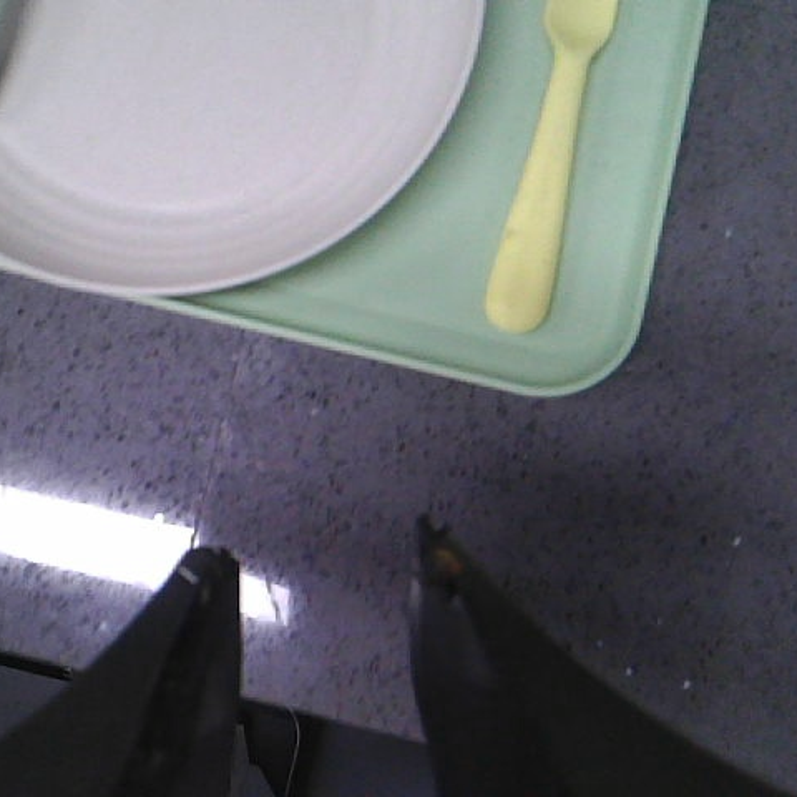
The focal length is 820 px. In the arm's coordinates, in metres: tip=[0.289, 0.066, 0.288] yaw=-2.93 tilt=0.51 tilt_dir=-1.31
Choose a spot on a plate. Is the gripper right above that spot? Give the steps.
Plate: pixel (166, 145)
Spot straight below the gripper: (341, 542)
Gap right in the picture ~ -0.060 m
Gap up in the picture ~ 0.146 m
Picture right, in the arm's axes = (cos(yaw), sin(yaw)) = (cos(-2.93), sin(-2.93)) = (-0.978, -0.210)
Picture up, in the arm's axes = (-sin(yaw), cos(yaw)) = (0.210, -0.978)
Move = gap right * picture right + gap up * picture up = -0.060 * (-0.978, -0.210) + 0.146 * (0.210, -0.978) = (0.089, -0.130) m
Target = tip + move = (0.289, 0.066) + (0.089, -0.130) = (0.378, -0.064) m
Distance to move = sqrt(0.089**2 + (-0.130)**2) = 0.158 m
Lined up (within 0.02 m)? 0.158 >= 0.02, so no
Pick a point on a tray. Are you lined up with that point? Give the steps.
Tray: pixel (396, 291)
Spot straight below the gripper: (341, 542)
Gap right in the picture ~ 0.022 m
Gap up in the picture ~ 0.090 m
Picture right, in the arm's axes = (cos(yaw), sin(yaw)) = (cos(-2.93), sin(-2.93)) = (-0.978, -0.210)
Picture up, in the arm's axes = (-sin(yaw), cos(yaw)) = (0.210, -0.978)
Move = gap right * picture right + gap up * picture up = 0.022 * (-0.978, -0.210) + 0.090 * (0.210, -0.978) = (-0.003, -0.093) m
Target = tip + move = (0.289, 0.066) + (-0.003, -0.093) = (0.286, -0.027) m
Distance to move = sqrt((-0.003)**2 + (-0.093)**2) = 0.093 m
Lined up (within 0.02 m)? 0.093 >= 0.02, so no
